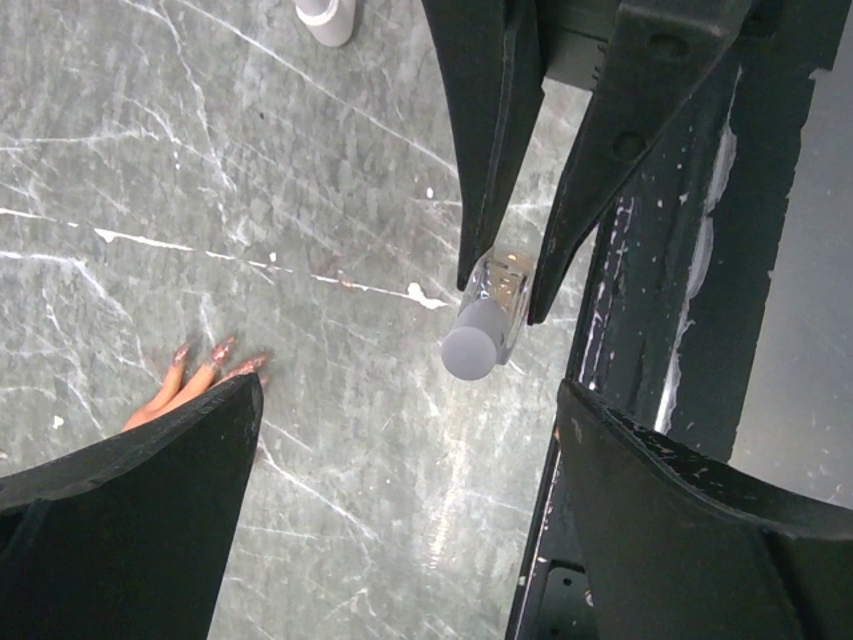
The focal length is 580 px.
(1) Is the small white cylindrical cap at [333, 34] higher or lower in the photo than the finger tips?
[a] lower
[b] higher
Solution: [b]
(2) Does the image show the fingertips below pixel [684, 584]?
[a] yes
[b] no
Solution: [b]
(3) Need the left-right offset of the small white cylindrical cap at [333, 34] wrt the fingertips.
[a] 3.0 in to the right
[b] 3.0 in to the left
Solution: [b]
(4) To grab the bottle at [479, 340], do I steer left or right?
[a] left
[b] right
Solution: [b]
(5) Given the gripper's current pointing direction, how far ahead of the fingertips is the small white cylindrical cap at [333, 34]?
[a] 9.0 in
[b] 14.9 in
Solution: [b]
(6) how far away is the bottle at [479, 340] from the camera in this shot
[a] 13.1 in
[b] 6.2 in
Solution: [b]
